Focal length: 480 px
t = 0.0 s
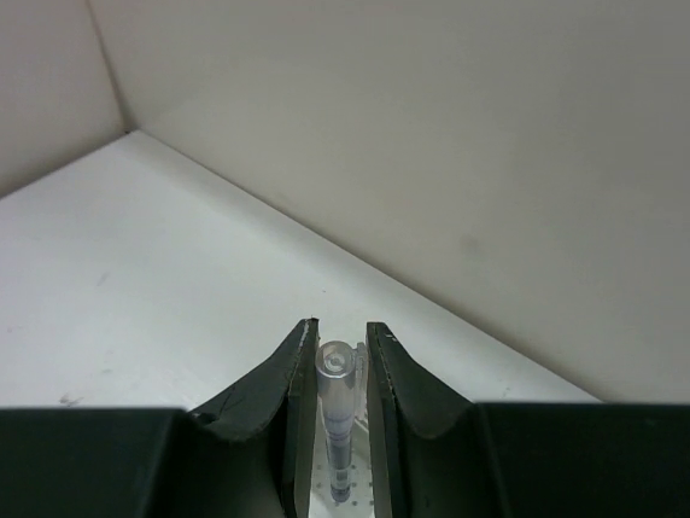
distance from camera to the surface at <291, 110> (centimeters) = 44.3
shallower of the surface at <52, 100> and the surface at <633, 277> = surface at <633, 277>
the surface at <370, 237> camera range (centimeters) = 48.4
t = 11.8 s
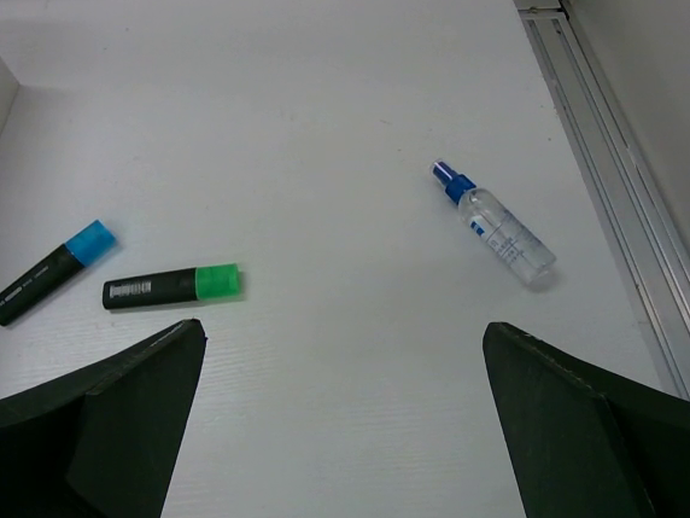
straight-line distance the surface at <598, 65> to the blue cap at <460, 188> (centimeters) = 28.9
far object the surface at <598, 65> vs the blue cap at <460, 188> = surface at <598, 65>
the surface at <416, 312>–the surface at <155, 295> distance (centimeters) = 20.4
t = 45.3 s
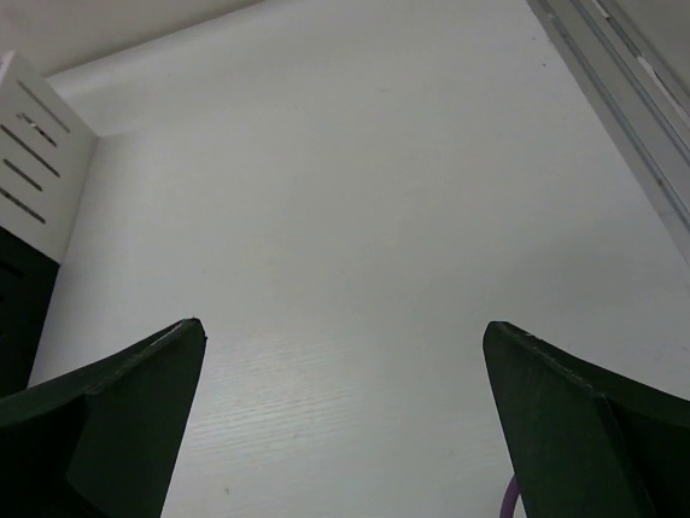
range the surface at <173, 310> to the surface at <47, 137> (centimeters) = 25.4
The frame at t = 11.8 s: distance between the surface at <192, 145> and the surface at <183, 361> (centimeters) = 34.9
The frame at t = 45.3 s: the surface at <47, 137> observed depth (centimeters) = 50.9
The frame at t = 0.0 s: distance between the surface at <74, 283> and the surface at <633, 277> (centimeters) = 49.1
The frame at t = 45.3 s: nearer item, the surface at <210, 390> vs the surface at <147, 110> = surface at <210, 390>
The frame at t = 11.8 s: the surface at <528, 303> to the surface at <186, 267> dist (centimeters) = 28.0
